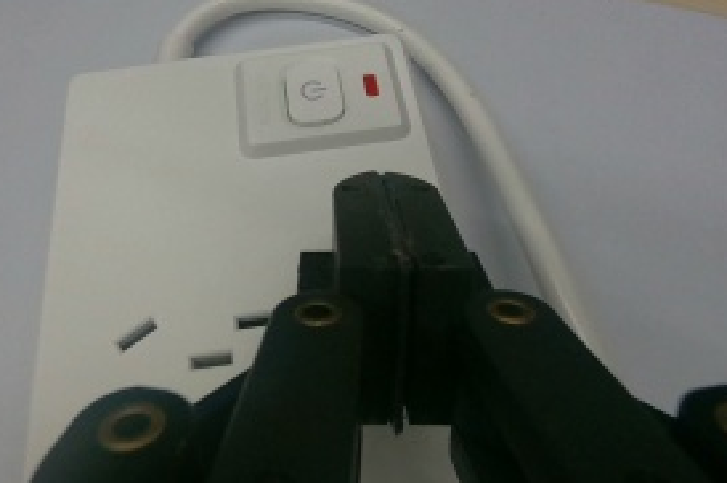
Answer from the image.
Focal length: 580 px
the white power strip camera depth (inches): 5
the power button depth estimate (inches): 5
